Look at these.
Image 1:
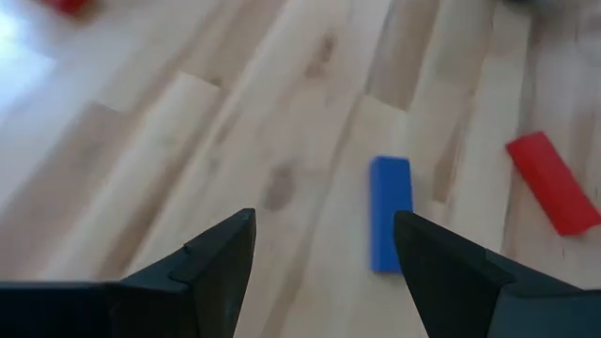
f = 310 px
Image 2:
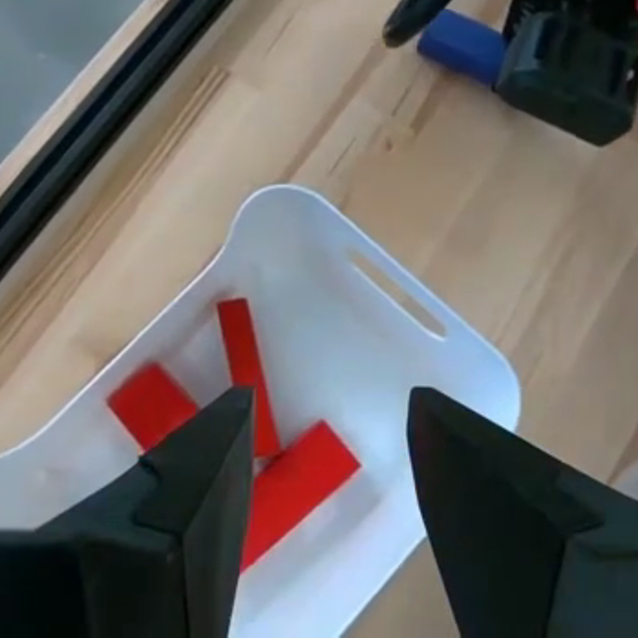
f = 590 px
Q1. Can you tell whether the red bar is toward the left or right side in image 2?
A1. left

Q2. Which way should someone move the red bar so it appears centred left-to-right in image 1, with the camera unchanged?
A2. left

